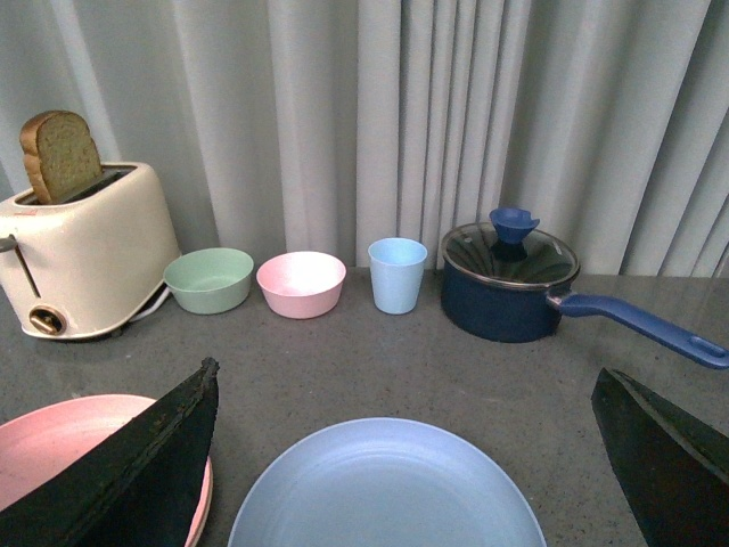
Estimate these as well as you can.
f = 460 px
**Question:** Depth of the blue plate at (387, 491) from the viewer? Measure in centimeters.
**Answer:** 37.4 cm

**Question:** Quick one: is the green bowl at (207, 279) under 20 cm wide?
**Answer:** yes

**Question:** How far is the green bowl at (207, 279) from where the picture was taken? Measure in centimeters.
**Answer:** 65.3 cm

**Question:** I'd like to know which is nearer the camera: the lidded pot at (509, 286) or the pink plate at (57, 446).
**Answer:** the pink plate

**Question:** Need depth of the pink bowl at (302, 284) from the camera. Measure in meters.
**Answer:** 0.643 m

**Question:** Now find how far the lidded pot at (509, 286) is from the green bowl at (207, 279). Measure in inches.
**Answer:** 16.3 in

